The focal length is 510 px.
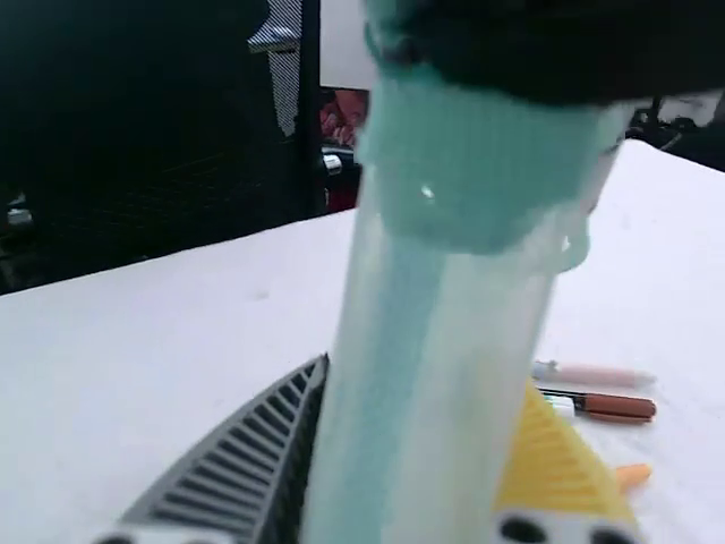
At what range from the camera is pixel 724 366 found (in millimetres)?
332

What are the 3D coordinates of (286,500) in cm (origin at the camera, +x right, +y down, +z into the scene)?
(-1.3, 3.9, 8.8)

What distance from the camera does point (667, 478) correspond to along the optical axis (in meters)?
0.267

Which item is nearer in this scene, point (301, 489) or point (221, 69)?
point (301, 489)

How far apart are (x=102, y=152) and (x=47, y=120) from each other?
0.204 ft

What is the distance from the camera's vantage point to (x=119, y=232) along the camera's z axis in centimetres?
66.2

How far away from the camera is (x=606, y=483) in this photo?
88 mm

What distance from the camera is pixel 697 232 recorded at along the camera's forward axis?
0.475 m

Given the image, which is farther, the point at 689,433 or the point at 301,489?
the point at 689,433

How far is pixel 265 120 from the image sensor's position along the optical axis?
2.307 ft

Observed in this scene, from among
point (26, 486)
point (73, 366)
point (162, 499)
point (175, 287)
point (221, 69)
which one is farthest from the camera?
point (221, 69)

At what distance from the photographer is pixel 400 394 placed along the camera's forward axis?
0.260ft

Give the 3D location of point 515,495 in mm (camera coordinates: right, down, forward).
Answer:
(25, 37, 85)

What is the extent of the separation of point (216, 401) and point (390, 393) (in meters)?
0.255

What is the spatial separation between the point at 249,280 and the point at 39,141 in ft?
1.115

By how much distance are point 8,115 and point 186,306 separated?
1.112 ft

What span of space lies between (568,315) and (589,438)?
0.360ft

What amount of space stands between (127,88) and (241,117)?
15.1 cm

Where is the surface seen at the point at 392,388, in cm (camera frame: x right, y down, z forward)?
(0.5, 1.8, 7.9)

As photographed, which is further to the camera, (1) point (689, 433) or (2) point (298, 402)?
(1) point (689, 433)

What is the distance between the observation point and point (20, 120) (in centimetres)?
54.3

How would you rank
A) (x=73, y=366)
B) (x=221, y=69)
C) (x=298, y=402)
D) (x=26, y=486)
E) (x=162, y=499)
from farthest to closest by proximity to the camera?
(x=221, y=69) > (x=73, y=366) > (x=26, y=486) > (x=298, y=402) > (x=162, y=499)

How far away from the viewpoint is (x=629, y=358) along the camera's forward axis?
339 millimetres
